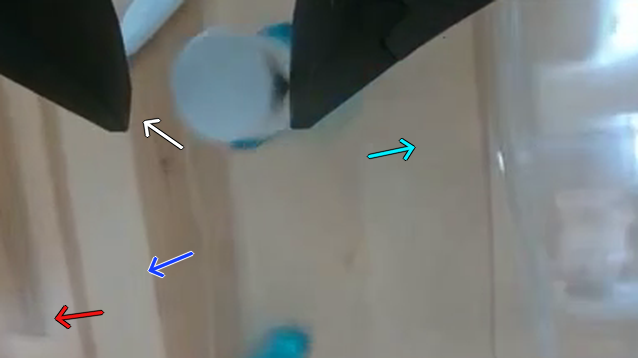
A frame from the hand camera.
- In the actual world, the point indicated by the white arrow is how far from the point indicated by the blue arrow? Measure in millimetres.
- roughly 62 millimetres
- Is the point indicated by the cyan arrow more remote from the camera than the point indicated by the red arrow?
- no
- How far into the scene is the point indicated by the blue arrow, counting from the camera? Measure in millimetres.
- roughly 219 millimetres
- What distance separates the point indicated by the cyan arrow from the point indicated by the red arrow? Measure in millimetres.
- roughly 175 millimetres
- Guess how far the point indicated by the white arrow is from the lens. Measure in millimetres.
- roughly 209 millimetres
